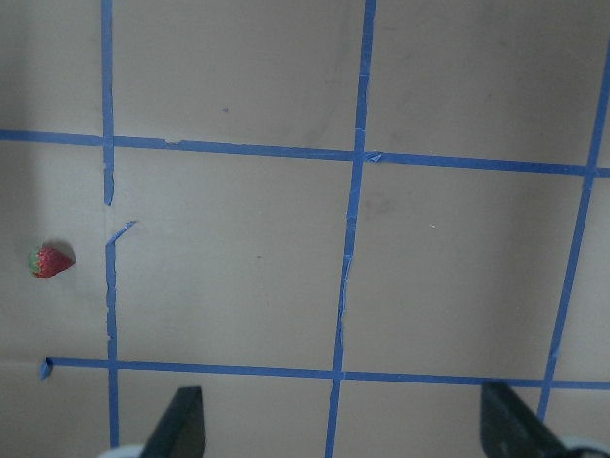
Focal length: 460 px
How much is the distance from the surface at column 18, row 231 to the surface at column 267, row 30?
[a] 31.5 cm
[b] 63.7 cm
[a] 31.5 cm
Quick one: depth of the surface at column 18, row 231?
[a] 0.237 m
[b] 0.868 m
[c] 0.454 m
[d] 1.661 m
[c] 0.454 m
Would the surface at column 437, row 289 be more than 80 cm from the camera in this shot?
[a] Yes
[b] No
[b] No
